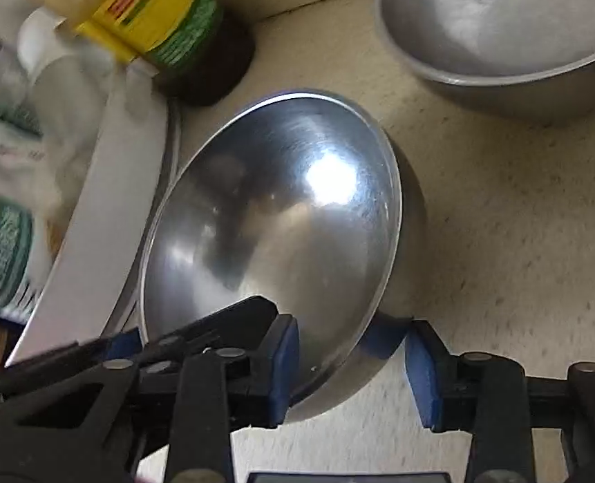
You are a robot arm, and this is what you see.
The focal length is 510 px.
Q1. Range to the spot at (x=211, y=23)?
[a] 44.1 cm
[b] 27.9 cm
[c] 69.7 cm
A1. [b] 27.9 cm

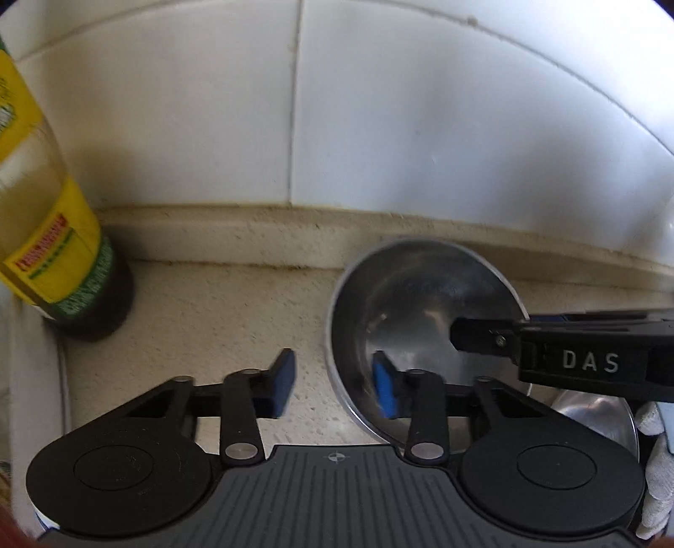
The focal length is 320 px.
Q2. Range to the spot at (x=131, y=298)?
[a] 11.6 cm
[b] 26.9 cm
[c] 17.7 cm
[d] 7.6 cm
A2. [c] 17.7 cm

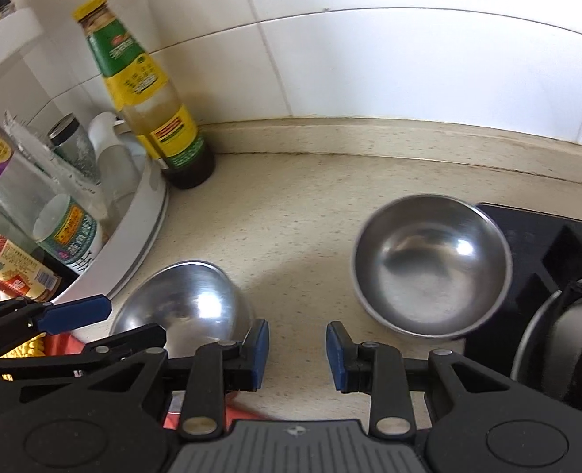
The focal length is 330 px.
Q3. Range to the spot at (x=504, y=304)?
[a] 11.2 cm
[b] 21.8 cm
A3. [b] 21.8 cm

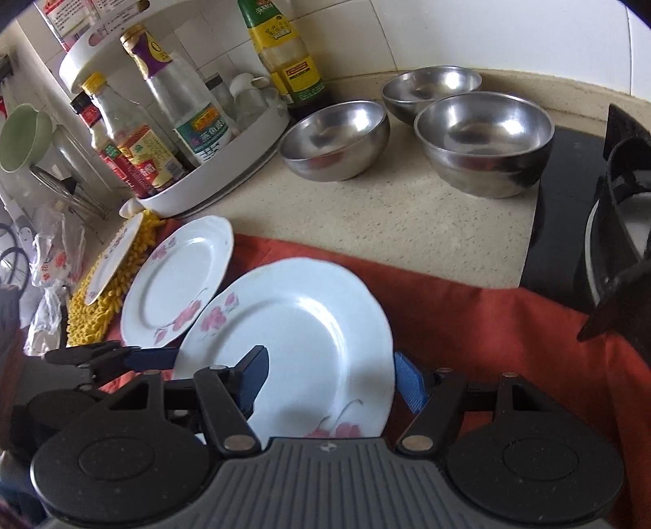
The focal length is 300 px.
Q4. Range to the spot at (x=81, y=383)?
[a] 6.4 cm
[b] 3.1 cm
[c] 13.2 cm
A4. [c] 13.2 cm

